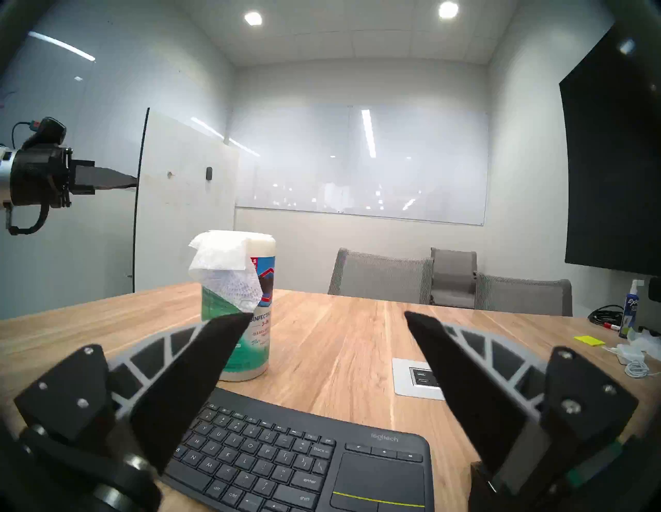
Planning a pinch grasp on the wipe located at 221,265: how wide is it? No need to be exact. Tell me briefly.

Probably around 8 cm.

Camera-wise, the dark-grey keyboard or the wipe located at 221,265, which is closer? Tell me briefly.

That's the dark-grey keyboard.

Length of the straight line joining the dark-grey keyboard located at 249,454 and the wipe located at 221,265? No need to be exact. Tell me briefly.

21 cm or so.

